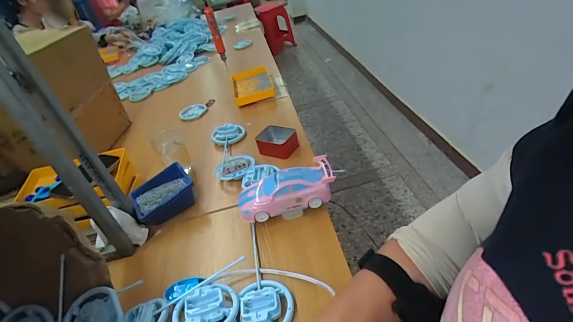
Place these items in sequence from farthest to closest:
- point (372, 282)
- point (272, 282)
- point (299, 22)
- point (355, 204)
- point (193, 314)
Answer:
point (299, 22), point (355, 204), point (272, 282), point (193, 314), point (372, 282)

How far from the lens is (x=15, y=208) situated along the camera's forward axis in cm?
40.9

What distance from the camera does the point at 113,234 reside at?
0.649m

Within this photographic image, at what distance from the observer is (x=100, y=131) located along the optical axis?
102.5 centimetres

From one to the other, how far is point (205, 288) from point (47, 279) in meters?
0.309

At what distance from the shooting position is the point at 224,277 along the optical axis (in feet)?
1.919

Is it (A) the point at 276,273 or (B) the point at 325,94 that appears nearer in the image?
(A) the point at 276,273

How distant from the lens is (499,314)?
148 millimetres

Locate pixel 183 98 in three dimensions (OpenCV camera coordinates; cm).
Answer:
(-38.3, -23.3, 121.4)

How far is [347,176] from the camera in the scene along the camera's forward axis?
1.651 meters

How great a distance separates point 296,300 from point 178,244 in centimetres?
29.5

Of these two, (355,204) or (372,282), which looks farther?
(355,204)

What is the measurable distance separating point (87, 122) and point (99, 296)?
0.633 meters

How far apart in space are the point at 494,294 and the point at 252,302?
0.436 meters

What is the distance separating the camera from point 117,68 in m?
1.479

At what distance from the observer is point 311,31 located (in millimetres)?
1710

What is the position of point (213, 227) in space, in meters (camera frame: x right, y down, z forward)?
(-0.159, 0.145, 0.709)

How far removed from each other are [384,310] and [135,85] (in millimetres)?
1287

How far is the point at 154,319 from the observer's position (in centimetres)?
52.1

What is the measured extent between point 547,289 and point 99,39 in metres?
1.959

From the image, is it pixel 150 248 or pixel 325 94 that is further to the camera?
pixel 325 94

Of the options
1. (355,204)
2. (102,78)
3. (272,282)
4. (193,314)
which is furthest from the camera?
(355,204)

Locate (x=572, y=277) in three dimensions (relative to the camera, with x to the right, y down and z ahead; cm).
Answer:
(12.0, 4.9, 13.7)
